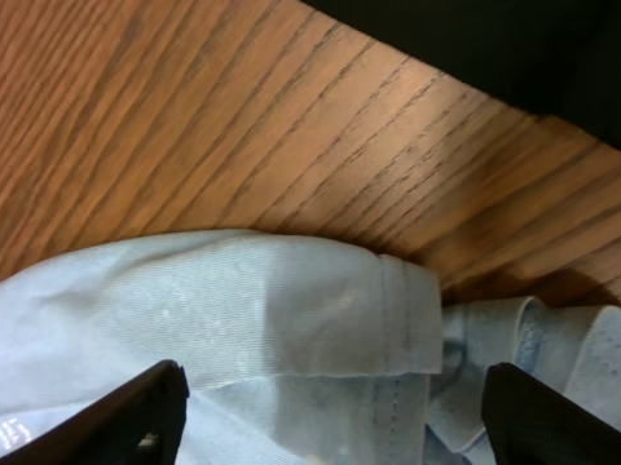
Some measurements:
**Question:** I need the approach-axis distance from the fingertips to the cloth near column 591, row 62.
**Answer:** 38 mm

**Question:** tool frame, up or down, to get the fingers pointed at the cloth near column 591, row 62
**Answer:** up

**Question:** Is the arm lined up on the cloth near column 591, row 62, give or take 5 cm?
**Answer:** no

